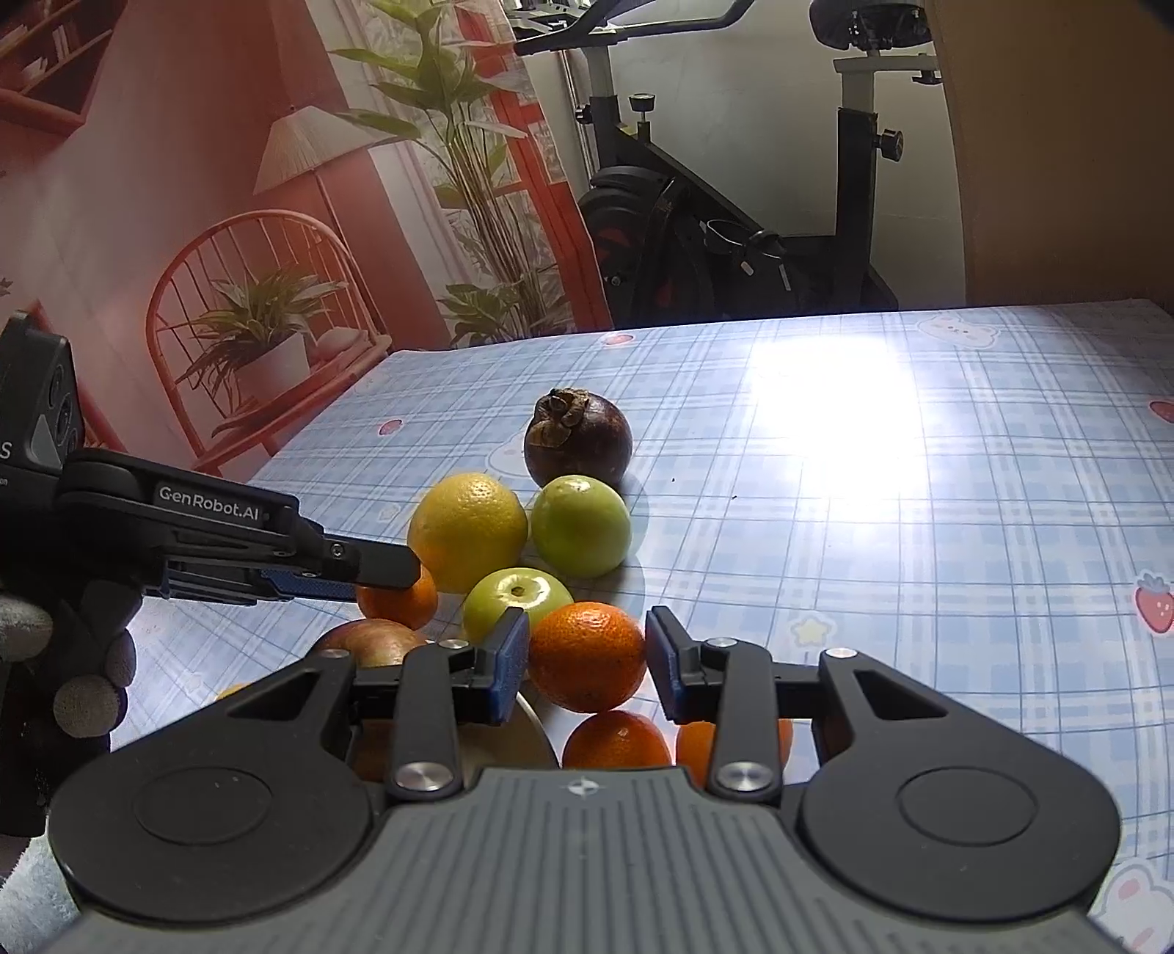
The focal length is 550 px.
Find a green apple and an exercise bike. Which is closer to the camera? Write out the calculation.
Green apple: pixel (580, 525), depth ≈ 24.1 cm
Exercise bike: pixel (682, 256), depth ≈ 110.0 cm
Comparison: 24.1 < 110.0
Closer to the camera: green apple
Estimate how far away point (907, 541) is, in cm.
21.0
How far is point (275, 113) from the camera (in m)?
0.68
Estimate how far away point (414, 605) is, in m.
0.22
